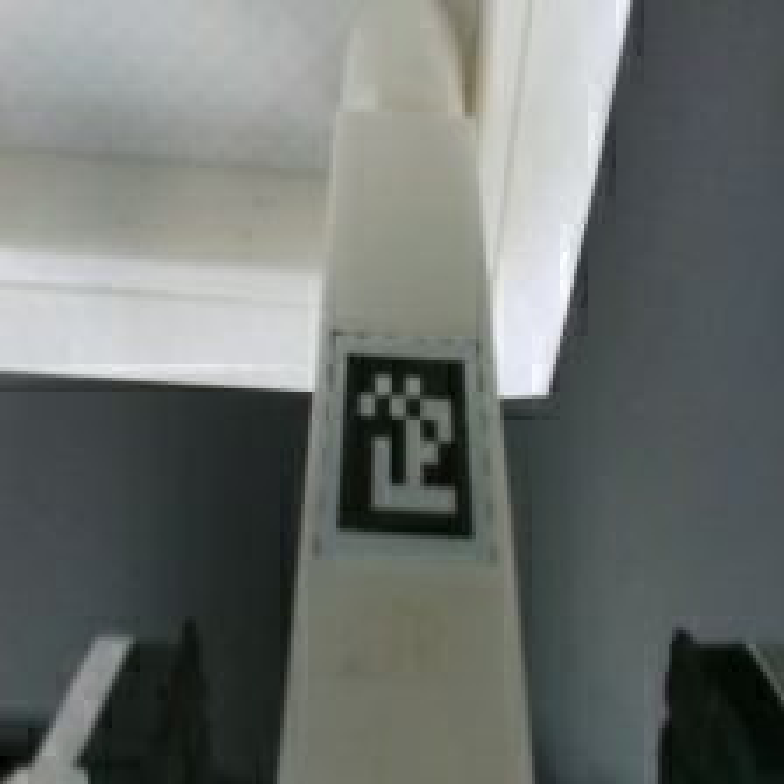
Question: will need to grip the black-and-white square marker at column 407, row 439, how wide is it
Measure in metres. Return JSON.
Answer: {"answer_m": 0.024}

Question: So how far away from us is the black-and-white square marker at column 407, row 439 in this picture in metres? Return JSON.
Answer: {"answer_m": 0.089}

